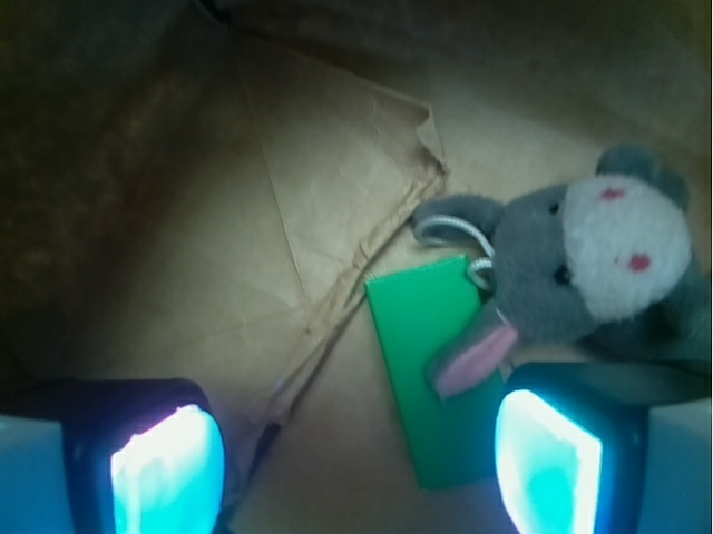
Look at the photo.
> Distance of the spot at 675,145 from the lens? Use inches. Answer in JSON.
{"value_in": 3.8}
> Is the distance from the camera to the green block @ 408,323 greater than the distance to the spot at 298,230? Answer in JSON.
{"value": false}
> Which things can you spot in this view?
Plush toy, green block, brown paper, gripper fingers
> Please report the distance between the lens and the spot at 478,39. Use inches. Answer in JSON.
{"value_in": 4.1}
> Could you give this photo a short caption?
A grey plush animal rests partly over a green block beside crumpled brown paper.
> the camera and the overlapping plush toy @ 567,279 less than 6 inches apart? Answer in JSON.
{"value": true}
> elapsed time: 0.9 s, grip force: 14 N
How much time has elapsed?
The elapsed time is 0.9 s.
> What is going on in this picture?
Two brightly lit gripper fingers frame a dim view of a grey and white stuffed animal lying partly on a green block, with creased brown paper around them.
